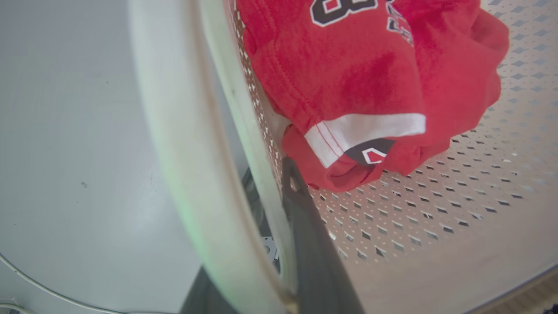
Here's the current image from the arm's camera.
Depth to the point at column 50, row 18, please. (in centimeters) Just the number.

34.6

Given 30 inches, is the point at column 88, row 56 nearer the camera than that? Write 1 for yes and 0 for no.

1

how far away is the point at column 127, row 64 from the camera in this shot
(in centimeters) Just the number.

39.3

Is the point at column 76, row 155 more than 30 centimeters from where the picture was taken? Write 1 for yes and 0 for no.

1

